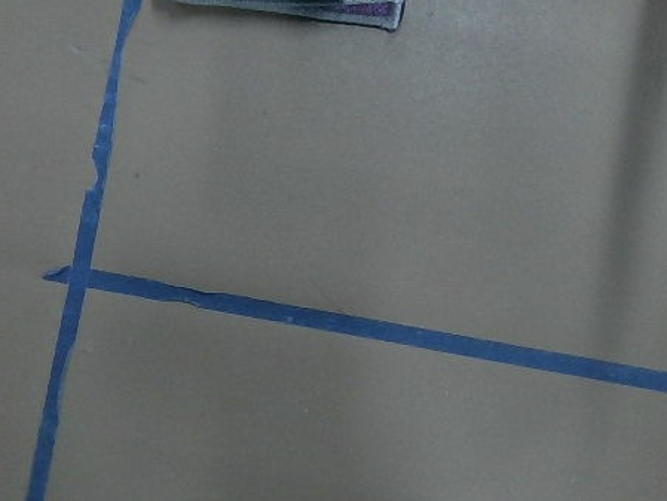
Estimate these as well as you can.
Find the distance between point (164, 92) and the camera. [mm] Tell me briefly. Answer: It's 365 mm away.
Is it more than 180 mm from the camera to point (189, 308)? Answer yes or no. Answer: Yes.
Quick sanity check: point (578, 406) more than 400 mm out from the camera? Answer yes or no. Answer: No.
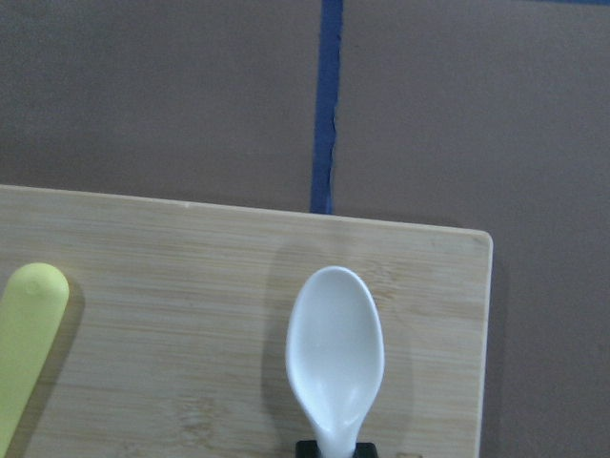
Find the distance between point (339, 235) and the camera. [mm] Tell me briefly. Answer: It's 172 mm away.
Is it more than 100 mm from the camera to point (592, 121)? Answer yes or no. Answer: Yes.
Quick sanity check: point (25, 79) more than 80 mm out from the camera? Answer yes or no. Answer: Yes.
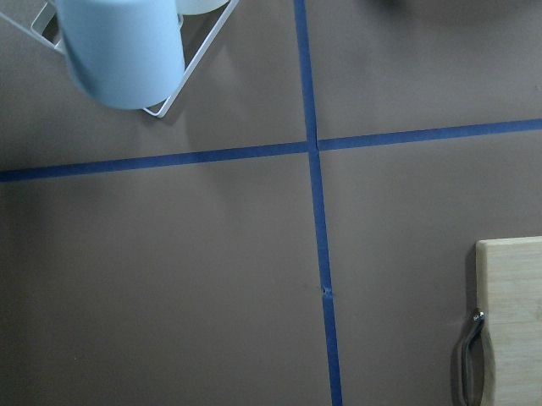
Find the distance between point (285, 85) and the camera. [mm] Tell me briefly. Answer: It's 353 mm away.
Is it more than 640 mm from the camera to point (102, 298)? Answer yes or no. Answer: No.
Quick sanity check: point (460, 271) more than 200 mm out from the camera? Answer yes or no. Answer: Yes.
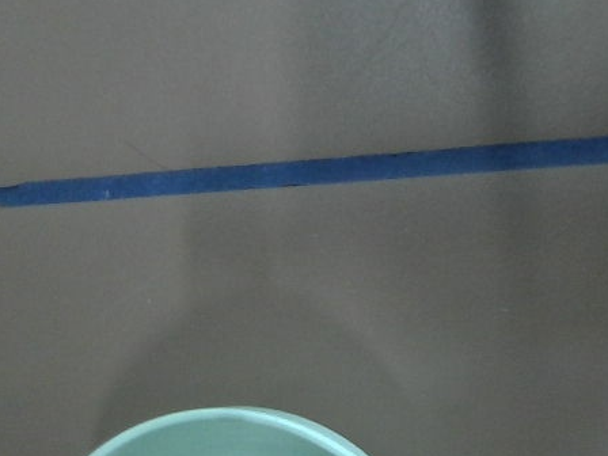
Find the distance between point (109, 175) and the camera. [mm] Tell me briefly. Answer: It's 263 mm away.
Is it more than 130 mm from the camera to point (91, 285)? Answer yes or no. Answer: Yes.
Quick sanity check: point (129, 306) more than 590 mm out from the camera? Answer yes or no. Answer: No.
